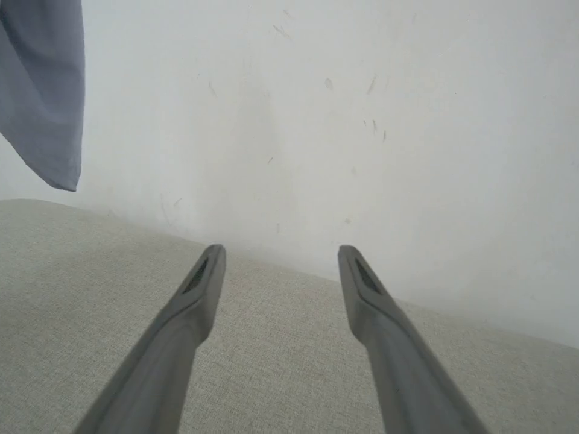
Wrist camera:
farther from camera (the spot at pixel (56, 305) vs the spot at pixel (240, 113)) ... The spot at pixel (240, 113)
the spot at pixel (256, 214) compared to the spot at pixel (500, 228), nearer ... The spot at pixel (500, 228)
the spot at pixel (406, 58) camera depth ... 40.2 centimetres
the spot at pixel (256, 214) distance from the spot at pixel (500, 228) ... 39.7 centimetres
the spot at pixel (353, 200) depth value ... 49.7 centimetres
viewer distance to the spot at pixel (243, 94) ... 49.0 centimetres
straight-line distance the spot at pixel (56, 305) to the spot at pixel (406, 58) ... 50.5 centimetres
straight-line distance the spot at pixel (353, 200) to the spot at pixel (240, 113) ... 24.0 centimetres
